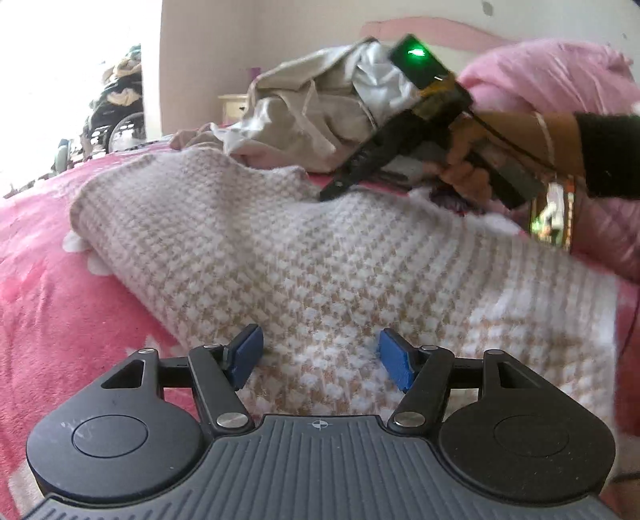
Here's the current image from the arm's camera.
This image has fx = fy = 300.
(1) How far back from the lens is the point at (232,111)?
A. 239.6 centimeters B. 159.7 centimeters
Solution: B
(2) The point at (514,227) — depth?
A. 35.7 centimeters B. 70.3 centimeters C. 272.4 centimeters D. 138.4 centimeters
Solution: A
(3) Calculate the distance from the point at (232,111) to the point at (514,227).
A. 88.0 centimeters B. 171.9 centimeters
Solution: B
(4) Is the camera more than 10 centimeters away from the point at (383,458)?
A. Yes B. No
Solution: B
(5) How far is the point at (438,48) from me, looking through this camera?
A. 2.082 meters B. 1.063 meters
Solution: B
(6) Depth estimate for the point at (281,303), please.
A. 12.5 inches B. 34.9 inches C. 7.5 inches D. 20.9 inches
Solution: C
